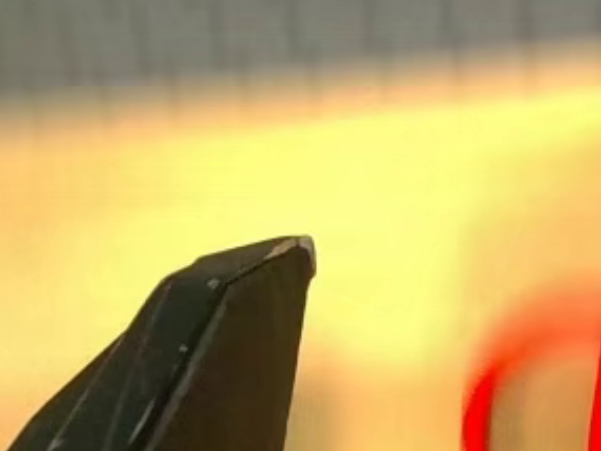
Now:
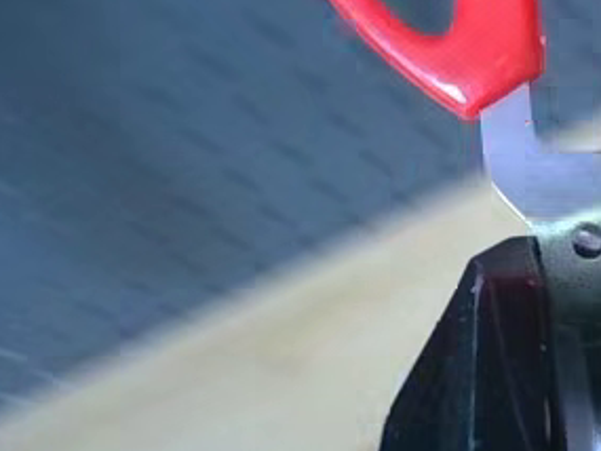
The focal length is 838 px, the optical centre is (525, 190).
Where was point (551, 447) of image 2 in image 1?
on the gripper
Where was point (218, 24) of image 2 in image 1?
out of view
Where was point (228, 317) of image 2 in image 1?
out of view
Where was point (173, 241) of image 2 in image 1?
out of view
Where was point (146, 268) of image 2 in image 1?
out of view
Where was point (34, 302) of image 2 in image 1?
out of view
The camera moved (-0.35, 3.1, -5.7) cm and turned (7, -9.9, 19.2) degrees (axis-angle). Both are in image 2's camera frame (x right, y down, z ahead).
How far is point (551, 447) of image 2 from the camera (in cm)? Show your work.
Same point in image 1: it moves with the camera, so can't triangulate
Depth by eye ≈ 6.7 cm
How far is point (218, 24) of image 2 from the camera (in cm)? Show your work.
Same point in image 1: out of view, so can't triangulate
Depth by eye ≈ 28.1 cm
